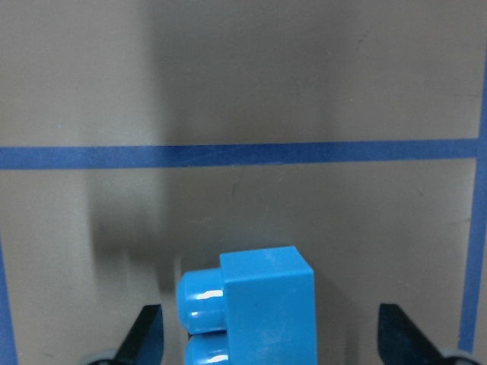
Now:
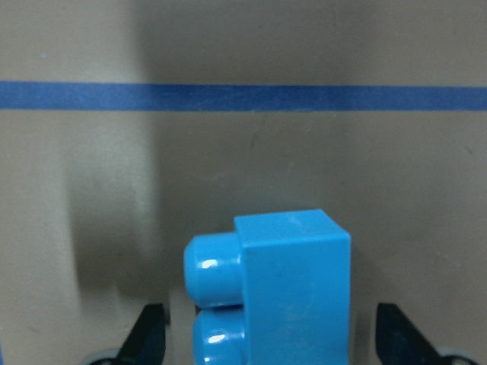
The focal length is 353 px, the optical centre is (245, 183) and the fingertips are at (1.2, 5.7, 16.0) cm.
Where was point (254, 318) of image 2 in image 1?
[235, 342]
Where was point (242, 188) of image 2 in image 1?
[226, 229]
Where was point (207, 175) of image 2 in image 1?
[196, 219]
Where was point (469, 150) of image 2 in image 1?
[420, 193]
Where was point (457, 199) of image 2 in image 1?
[412, 234]
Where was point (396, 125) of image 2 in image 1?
[355, 173]
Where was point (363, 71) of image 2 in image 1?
[324, 130]
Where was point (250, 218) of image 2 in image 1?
[233, 255]
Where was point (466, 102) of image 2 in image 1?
[414, 152]
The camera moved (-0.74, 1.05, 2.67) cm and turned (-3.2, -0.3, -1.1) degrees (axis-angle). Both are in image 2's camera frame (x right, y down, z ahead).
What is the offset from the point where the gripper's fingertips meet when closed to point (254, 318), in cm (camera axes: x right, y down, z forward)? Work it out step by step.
Match in image 1: (235, 342)
Lens distortion: small
Without the rotation = (235, 342) rotated by (3.2, 0.3, 1.1) degrees = (234, 319)
Disparity in x = 234 - 254 = -20 px
Pixels from centre = 234 - 245 = -11 px
Depth = (focal length * move right - pixels from centre * move ahead) / disparity = (353 * (-0.74) - (-11) * 2.67) / (-20) = (-261.22 - (-29.37)) / (-20) = -231.85 / (-20) = 11.6 cm
Right of the camera = (x - centre x) * depth / focal length = (254 - 245) * 11.6 / 353 = 0.3 cm
Down from the camera = (y - centre y) * depth / focal length = (318 - 183) * 11.6 / 353 = 4.4 cm
Offset = (right, down, depth) - fingertips = (0.3, 4.4, 11.6) - (1.2, 5.7, 16.0) = (-0.9, -1.3, -4.4) cm
If I closed now, would that point be between the fingertips? no
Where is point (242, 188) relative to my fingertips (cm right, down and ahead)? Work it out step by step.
Match in image 1: (226, 229)
Lens distortion: small
Without the rotation = (226, 229) rotated by (3.2, 0.3, 1.1) degrees = (227, 209)
Disparity in y = 209 - 188 = 21 px
Pixels from centre = 209 - 183 = 26 px
Depth = (focal length * move down - pixels from centre * move ahead) / disparity = (353 * 1.05 - 26 * 2.67) / 21 = (370.65 - 69.42) / 21 = 301.23 / 21 = 14.3 cm
Right of the camera = (x - centre x) * depth / focal length = (242 - 245) * 14.3 / 353 = -0.1 cm
Down from the camera = (y - centre y) * depth / focal length = (188 - 183) * 14.3 / 353 = 0.2 cm
Offset = (right, down, depth) - fingertips = (-0.1, 0.2, 14.3) - (1.2, 5.7, 16.0) = (-1.3, -5.5, -1.7) cm
If I closed now, would that point be between the fingertips? no
